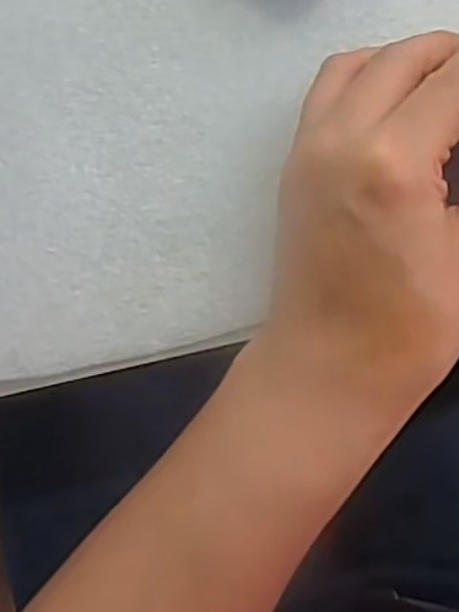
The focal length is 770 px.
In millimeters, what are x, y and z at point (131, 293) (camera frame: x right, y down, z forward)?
(-32, -5, 257)

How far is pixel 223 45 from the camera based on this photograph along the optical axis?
26.5cm

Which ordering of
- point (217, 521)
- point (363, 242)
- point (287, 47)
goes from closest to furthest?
point (363, 242) → point (217, 521) → point (287, 47)

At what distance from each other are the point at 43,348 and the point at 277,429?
0.078 m

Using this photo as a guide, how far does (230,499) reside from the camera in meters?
0.229

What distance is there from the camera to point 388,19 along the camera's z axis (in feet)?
0.883

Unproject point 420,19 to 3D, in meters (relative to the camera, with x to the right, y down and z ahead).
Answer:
(0.070, -0.104, 0.270)

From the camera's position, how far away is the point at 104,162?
0.848 ft

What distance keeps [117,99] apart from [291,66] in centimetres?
6.3

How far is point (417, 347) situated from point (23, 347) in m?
0.119

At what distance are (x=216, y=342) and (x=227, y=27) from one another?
4.37 inches

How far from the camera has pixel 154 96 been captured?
262mm

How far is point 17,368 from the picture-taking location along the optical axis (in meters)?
0.247

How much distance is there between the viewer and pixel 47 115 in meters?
0.256

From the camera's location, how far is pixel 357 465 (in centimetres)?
23.1

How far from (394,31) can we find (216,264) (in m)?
0.106

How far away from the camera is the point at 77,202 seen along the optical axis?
256 millimetres

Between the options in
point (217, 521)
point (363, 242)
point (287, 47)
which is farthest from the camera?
point (287, 47)

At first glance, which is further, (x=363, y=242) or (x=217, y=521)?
(x=217, y=521)

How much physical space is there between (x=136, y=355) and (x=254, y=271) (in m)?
0.047

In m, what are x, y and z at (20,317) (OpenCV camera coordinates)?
(-0.067, 0.003, 0.248)

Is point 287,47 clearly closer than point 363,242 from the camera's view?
No
